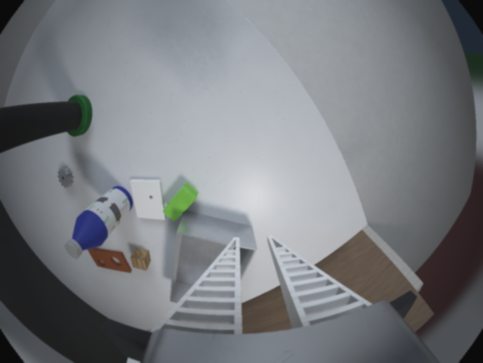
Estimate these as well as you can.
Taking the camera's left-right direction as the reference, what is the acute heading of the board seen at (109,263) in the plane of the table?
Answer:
1 deg.
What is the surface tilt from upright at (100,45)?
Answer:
90 deg.
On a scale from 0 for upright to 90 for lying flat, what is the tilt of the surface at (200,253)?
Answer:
90 deg.
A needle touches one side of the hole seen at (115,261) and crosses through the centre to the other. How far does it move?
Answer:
37 millimeters.
